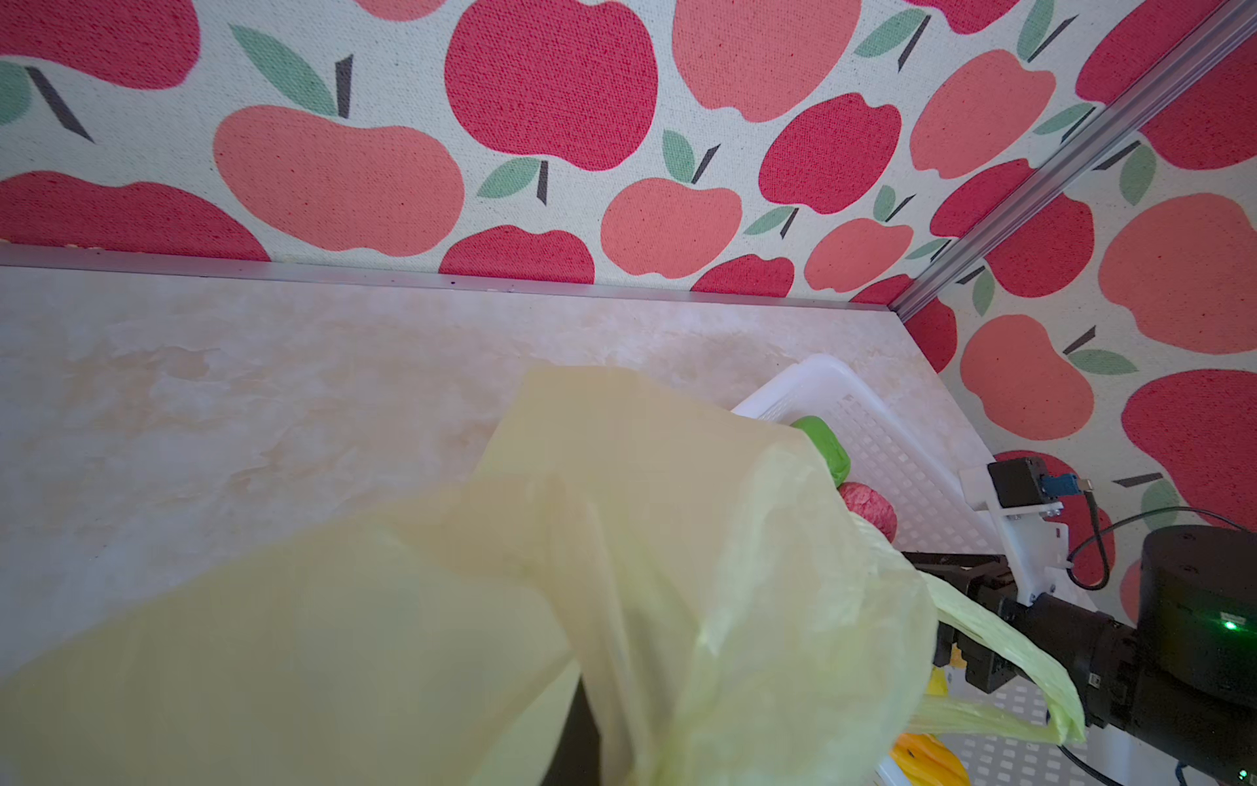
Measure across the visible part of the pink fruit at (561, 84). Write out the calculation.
Physical size ≈ 18.2 cm
Edge pixels: (445, 78), (656, 89)
Apparent size = √((656 − 445)² + (89 − 78)²) = 211 px
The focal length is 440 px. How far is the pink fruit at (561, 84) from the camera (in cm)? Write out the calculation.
Distance = focal length × physical size / apparent size = 440 × 18.2 / 211 = 38.0 cm
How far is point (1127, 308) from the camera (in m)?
0.570
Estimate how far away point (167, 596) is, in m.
0.262
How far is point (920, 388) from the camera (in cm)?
67.6
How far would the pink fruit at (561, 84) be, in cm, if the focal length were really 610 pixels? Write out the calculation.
Distance = focal length × physical size / apparent size = 610 × 18.2 / 211 = 52.6 cm
